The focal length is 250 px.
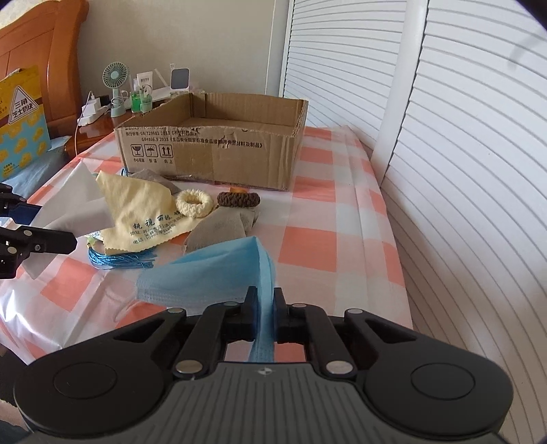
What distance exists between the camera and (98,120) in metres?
0.722

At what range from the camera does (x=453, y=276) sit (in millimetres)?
290

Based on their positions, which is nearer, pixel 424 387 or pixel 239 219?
pixel 424 387

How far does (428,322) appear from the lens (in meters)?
0.341

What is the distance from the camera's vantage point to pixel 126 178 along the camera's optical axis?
0.847 ft

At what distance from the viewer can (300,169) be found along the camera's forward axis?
372 millimetres

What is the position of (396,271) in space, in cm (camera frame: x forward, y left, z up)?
(23.8, -13.4, -3.8)

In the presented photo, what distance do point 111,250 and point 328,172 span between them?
0.311 meters

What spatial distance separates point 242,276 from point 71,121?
98.0 centimetres

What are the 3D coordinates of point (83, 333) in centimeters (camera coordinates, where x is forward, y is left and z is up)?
(15.8, 15.2, -8.2)

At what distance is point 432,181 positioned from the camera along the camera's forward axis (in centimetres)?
31.5

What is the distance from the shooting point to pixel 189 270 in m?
0.155

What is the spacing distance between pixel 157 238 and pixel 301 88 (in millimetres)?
814

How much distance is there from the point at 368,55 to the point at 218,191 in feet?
1.510

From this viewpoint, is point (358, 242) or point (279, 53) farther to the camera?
point (279, 53)

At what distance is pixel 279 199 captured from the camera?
312 mm

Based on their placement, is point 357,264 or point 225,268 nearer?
point 225,268

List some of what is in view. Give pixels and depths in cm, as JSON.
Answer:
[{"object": "brown scrunchie", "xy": [239, 200], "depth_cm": 27.1}, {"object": "cream scrunchie", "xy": [195, 203], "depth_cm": 29.4}, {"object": "grey cloth", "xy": [219, 229], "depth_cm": 24.1}, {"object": "blue tassel", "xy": [120, 258], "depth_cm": 21.9}, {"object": "blue face mask", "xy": [219, 273], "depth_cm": 15.3}]
